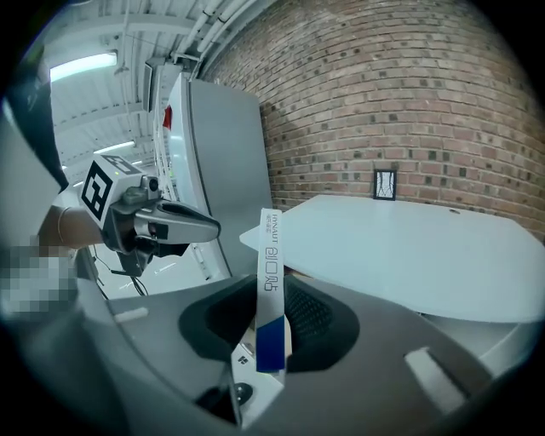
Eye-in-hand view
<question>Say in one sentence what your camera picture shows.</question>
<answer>A wide-angle view shows a slim white and blue package at your gripper, with a white table against a brick wall, a tall grey cabinet-like panel and another hand-held gripper bearing a black-and-white marker on the left.</answer>
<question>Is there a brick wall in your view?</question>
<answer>Yes, there is a brick wall in the background.</answer>
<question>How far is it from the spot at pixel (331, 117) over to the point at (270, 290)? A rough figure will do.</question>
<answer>0.83 m</answer>
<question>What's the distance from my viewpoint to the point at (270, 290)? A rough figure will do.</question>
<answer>0.10 m</answer>
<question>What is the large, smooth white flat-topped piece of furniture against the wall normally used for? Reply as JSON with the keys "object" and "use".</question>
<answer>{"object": "white table", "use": "holding things on a flat surface for work or other activities"}</answer>
